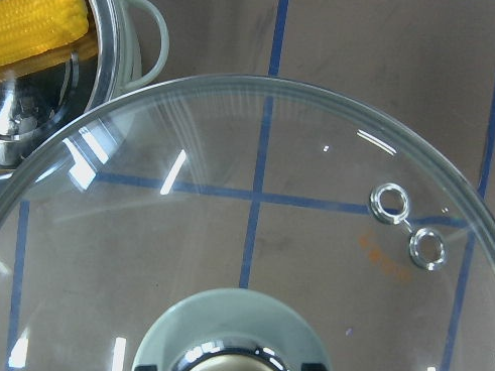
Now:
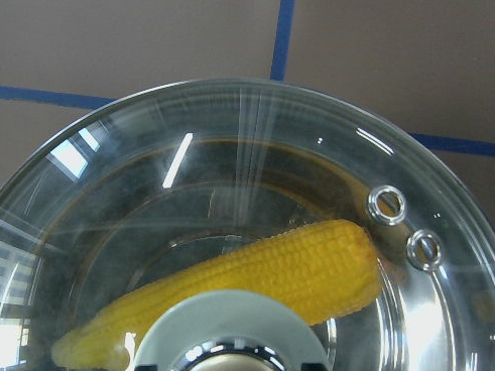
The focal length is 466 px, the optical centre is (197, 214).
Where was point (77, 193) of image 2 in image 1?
out of view
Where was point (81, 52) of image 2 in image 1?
out of view
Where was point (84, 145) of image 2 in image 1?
out of view
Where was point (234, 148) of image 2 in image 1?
out of view
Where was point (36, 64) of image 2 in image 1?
out of view
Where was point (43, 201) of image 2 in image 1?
out of view
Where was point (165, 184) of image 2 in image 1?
out of view
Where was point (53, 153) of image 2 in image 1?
out of view
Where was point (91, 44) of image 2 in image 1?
out of view
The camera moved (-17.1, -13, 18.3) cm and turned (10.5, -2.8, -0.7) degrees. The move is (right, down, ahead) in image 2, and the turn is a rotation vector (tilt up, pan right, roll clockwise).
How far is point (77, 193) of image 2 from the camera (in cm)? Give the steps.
Same point in image 1: out of view, so can't triangulate
Depth ~ 21.5 cm
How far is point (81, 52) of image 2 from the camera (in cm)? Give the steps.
Same point in image 1: out of view, so can't triangulate
Depth ~ 34.6 cm
